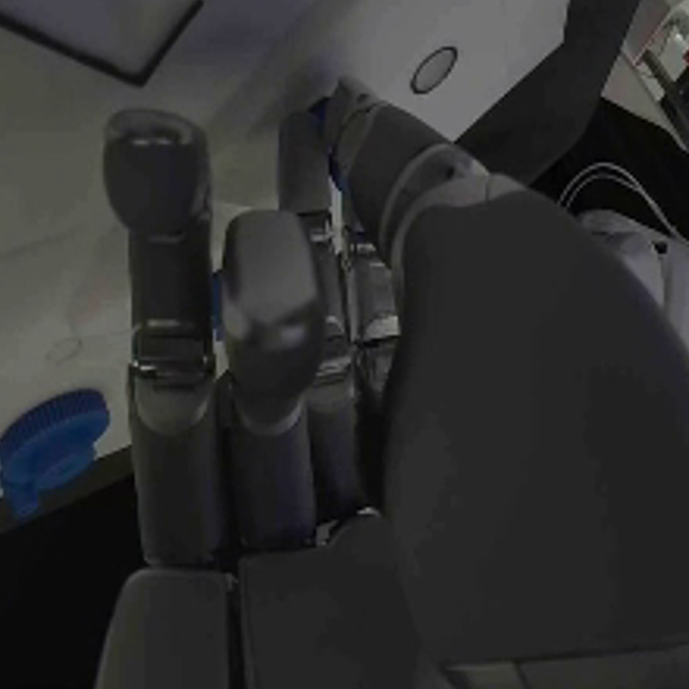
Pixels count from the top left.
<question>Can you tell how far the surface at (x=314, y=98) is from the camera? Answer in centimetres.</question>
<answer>12.4 cm</answer>
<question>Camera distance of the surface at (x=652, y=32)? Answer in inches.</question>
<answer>39.5 in</answer>
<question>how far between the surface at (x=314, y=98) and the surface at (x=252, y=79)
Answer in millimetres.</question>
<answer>26 mm</answer>
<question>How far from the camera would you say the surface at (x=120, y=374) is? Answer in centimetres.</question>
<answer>20.6 cm</answer>
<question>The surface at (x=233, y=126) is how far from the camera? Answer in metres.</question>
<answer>0.118 m</answer>
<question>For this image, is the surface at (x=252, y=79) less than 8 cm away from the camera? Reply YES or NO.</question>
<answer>NO</answer>
